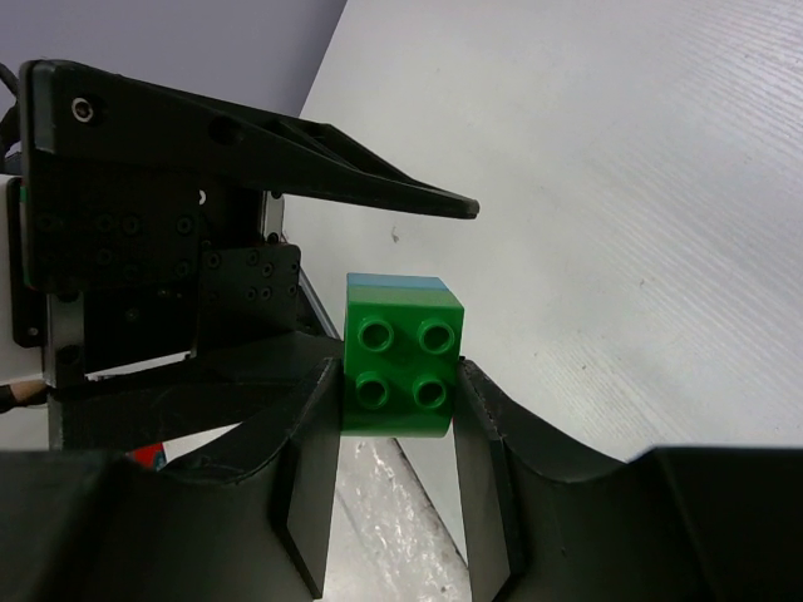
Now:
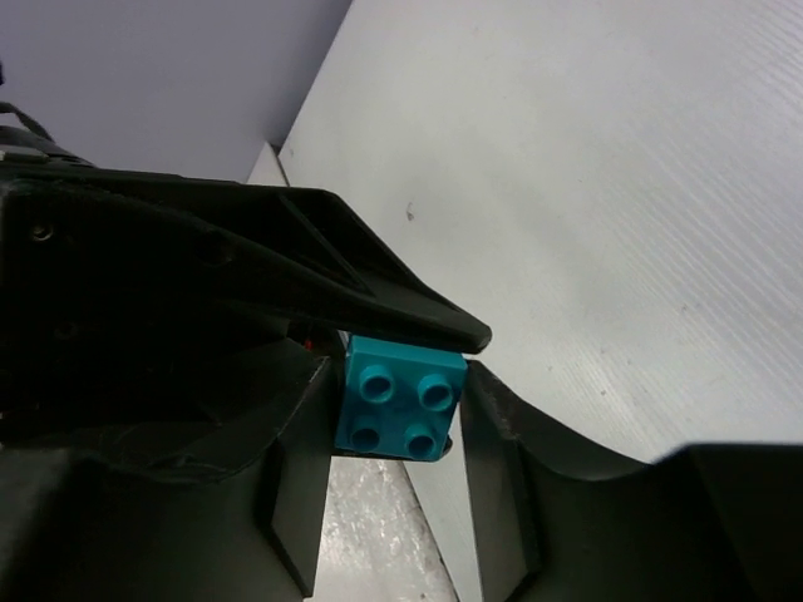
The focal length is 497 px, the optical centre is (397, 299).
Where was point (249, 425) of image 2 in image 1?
on the gripper
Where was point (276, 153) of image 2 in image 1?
hidden
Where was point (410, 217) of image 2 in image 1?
[396, 239]
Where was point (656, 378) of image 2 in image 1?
[627, 346]
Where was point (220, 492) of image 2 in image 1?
on the gripper
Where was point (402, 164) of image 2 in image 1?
hidden
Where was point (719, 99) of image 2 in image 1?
[646, 108]
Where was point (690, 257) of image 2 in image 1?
[641, 239]
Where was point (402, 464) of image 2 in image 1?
[410, 467]
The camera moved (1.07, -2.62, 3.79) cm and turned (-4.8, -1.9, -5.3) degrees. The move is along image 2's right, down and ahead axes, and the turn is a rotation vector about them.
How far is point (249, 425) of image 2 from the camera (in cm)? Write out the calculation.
Same point in image 1: it moves with the camera, so can't triangulate
Estimated depth ≈ 9.3 cm
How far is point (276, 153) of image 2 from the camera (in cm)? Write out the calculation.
Same point in image 1: hidden, so can't triangulate
Estimated depth ≈ 69.9 cm
